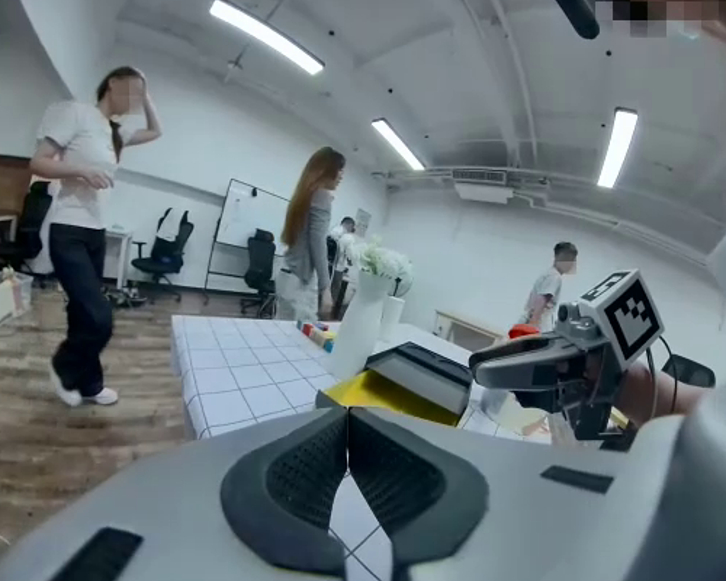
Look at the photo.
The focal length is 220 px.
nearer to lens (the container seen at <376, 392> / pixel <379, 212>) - the container seen at <376, 392>
